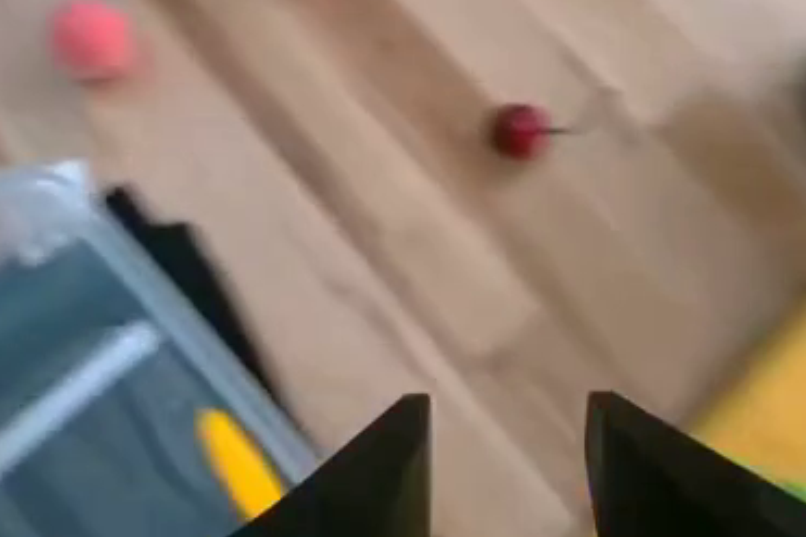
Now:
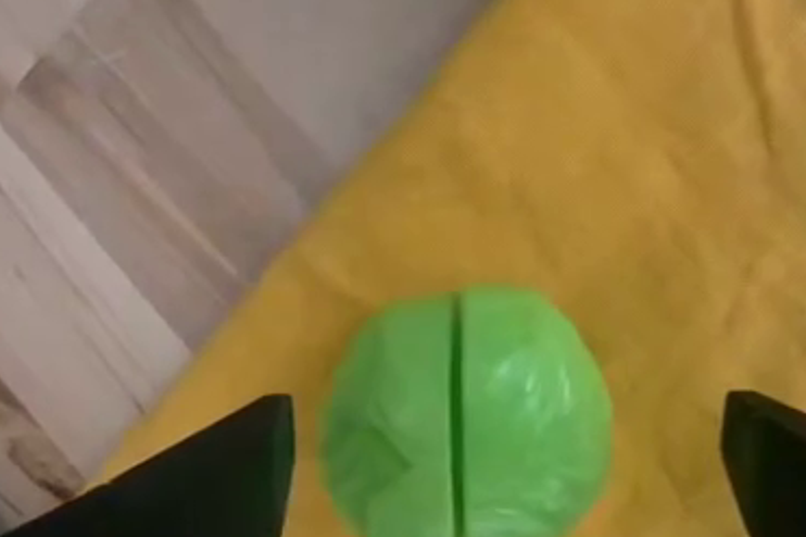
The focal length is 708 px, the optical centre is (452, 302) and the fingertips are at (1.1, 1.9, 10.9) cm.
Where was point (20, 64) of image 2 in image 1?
[483, 351]
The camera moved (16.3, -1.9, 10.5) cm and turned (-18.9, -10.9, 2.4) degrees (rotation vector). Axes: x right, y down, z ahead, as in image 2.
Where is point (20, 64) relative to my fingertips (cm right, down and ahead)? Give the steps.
Same point in image 1: (483, 351)
Lens distortion: small
Without the rotation = (483, 351) rotated by (18.9, 10.9, -2.4) degrees = (622, 106)
Shift in x = 622 - 20 = 602 px
Pixels from centre = 622 - 452 = 170 px
Depth = (focal length * move right - pixels from centre * move ahead) / shift = (708 * 16.3 - 170 * 10.5) / 602 = (11540.4 - 1785) / 602 = 9755.4 / 602 = 16.2 cm
Right of the camera ≈ -10.1 cm
Down from the camera ≈ -5.5 cm
From the fingertips = (right, down, depth) - fingertips = (-10.1, -5.5, 16.2) - (1.1, 1.9, 10.9) = (-11.2, -7.4, 5.3) cm
Would closing now pinch that exact spot? no
